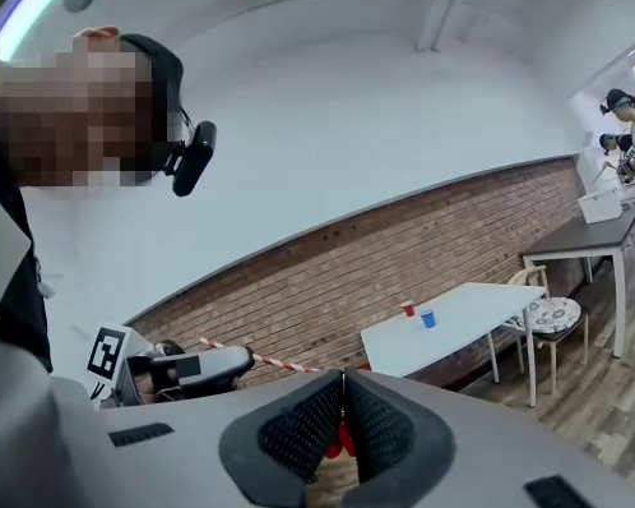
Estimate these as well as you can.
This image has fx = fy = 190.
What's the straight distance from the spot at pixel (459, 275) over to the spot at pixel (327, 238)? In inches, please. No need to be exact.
38 inches

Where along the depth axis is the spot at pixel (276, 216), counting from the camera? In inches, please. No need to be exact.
44 inches

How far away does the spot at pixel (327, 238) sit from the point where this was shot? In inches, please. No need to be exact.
49 inches

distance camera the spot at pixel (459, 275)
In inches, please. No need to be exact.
44 inches

